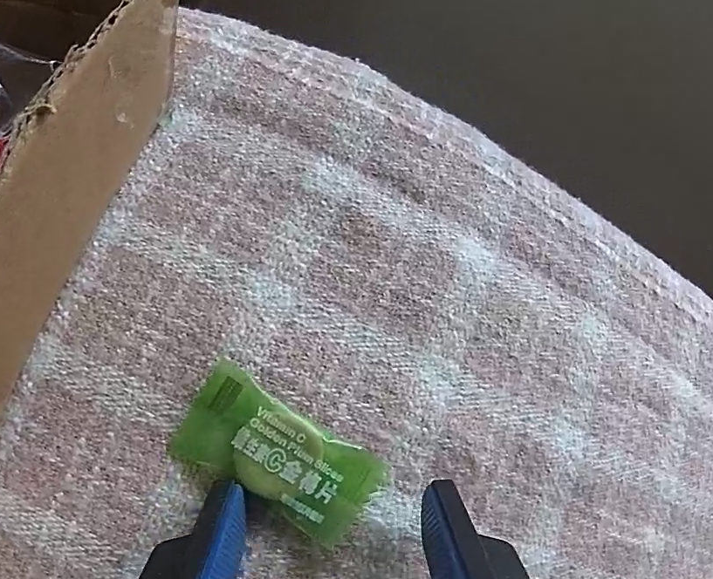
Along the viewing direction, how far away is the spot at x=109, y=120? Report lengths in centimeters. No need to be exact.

10 cm

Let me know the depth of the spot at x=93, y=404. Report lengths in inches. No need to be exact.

4 in

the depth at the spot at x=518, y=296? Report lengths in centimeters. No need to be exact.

16 cm

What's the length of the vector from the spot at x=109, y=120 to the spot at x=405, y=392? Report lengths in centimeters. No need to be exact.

10 cm

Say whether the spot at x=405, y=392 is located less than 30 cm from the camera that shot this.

yes

